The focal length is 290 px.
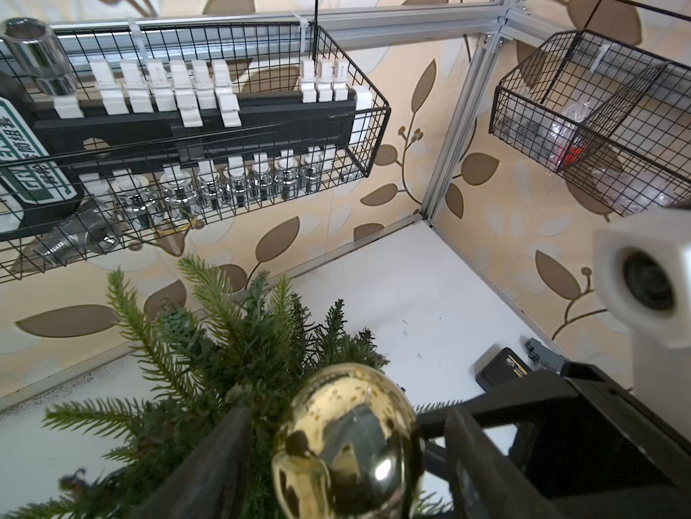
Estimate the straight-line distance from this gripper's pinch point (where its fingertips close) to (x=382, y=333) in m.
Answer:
0.482

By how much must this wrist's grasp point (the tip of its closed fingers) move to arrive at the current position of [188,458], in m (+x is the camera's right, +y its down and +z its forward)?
(-0.040, -0.004, -0.023)

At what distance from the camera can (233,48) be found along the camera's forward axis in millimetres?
312

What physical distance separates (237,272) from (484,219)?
56.7cm

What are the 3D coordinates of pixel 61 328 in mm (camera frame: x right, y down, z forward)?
(-433, 99, 445)

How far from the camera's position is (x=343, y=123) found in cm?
26.6

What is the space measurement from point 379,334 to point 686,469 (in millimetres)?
486

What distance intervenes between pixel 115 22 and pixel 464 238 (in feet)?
2.389

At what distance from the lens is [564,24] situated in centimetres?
43.7

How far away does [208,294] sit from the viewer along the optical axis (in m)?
0.175

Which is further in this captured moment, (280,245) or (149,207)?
(280,245)

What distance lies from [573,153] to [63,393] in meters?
0.802

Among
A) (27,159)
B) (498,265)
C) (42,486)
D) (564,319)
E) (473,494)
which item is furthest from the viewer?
(498,265)

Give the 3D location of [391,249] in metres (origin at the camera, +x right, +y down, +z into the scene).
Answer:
(0.112, -0.022, 0.700)

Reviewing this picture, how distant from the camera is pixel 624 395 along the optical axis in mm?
121

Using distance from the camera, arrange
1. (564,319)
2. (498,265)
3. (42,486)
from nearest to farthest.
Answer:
1. (42,486)
2. (564,319)
3. (498,265)

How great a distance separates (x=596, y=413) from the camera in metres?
0.113

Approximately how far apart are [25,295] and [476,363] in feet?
2.295

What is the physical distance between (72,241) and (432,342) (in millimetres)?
531

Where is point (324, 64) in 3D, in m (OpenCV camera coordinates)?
(-0.016, -0.145, 0.230)

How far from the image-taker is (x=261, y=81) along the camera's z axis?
0.358m

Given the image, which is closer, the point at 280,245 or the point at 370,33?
the point at 370,33

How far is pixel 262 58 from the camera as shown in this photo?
13.34 inches

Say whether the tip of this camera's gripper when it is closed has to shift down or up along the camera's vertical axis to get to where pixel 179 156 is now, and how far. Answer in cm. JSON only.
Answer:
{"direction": "up", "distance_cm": 12.6}

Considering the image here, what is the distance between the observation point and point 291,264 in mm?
649

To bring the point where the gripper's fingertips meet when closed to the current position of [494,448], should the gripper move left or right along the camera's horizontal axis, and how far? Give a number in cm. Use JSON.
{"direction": "right", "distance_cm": 3.7}
